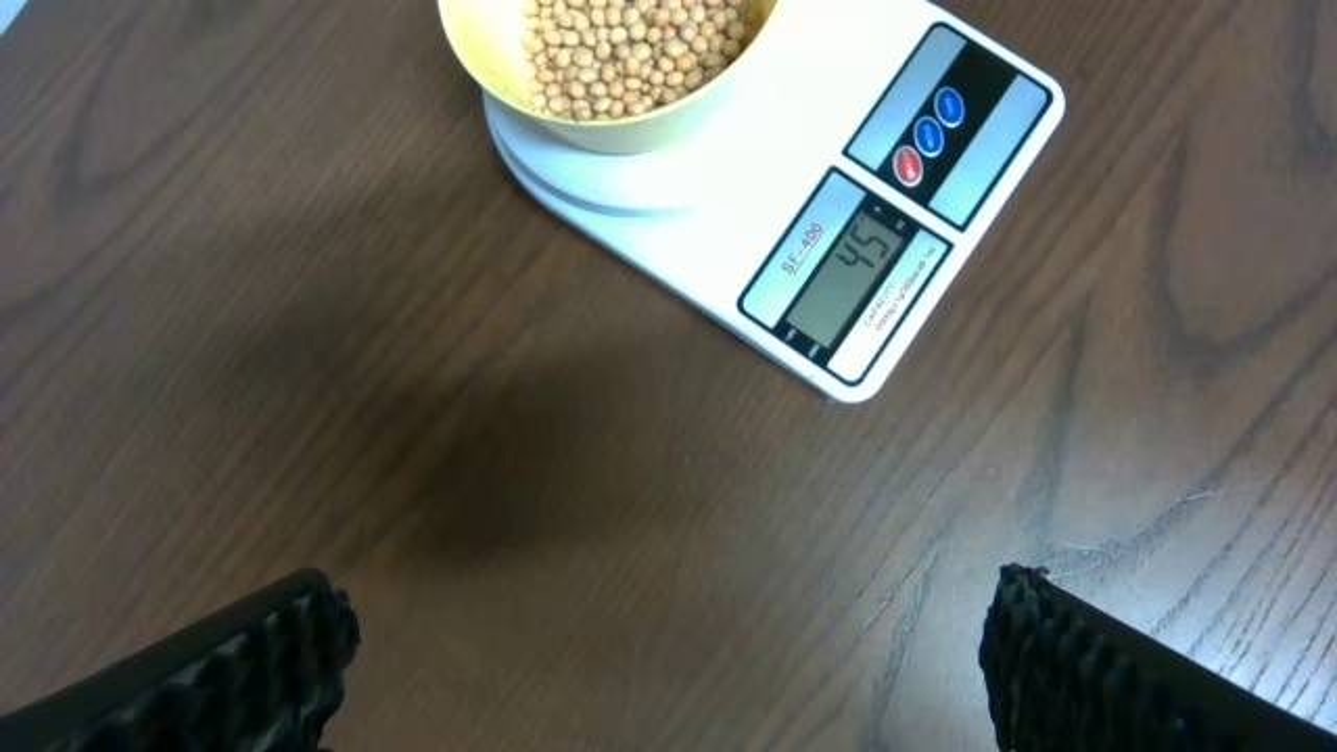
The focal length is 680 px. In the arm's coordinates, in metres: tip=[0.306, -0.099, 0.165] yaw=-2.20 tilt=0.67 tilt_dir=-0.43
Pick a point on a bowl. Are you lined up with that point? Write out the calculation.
Bowl: at (494, 65)
Spot straight below the gripper: (738, 555)
Error right in the image ≈ -0.079 m
Error up in the image ≈ 0.168 m
Image right, in the arm's axes = (cos(yaw), sin(yaw)) = (cos(-2.20), sin(-2.20)) = (-0.589, -0.808)
Image up, in the arm's axes = (-sin(yaw), cos(yaw)) = (0.808, -0.589)
Move = error right · image right + error up · image up = -0.079 · (-0.589, -0.808) + 0.168 · (0.808, -0.589) = (0.182, -0.035) m
Goal = tip + move = (0.306, -0.099) + (0.182, -0.035) = (0.488, -0.134) m
Length of the move = √(0.182² + (-0.035)²) = 0.185 m
Lined up (within 0.02 m)? 0.185 ≥ 0.02, so no
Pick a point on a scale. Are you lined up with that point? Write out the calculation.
Scale: at (805, 218)
Spot straight below the gripper: (738, 555)
Error right in the image ≈ 0.028 m
Error up in the image ≈ 0.126 m
Image right, in the arm's axes = (cos(yaw), sin(yaw)) = (cos(-2.20), sin(-2.20)) = (-0.589, -0.808)
Image up, in the arm's axes = (-sin(yaw), cos(yaw)) = (0.808, -0.589)
Move = error right · image right + error up · image up = 0.028 · (-0.589, -0.808) + 0.126 · (0.808, -0.589) = (0.085, -0.097) m
Goal = tip + move = (0.306, -0.099) + (0.085, -0.097) = (0.391, -0.196) m
Length of the move = √(0.085² + (-0.097)²) = 0.129 m
Lined up (within 0.02 m)? 0.129 ≥ 0.02, so no
